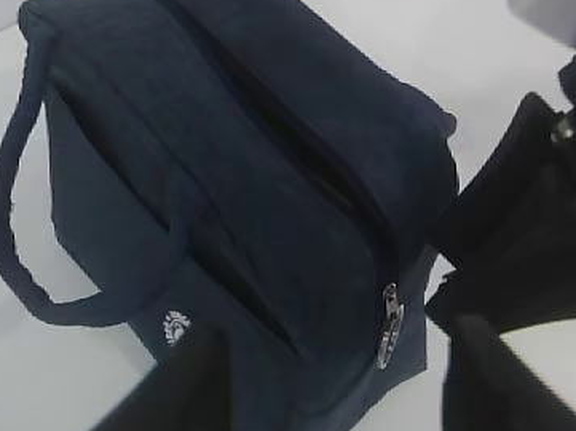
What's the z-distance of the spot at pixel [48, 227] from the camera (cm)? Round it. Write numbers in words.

fifty centimetres

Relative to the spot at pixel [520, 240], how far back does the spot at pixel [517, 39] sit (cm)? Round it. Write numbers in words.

thirty-four centimetres

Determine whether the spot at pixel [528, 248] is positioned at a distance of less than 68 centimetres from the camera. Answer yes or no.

yes

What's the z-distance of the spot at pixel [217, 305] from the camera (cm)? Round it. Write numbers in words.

thirty-two centimetres

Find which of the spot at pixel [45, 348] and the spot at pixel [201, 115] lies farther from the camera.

the spot at pixel [45, 348]

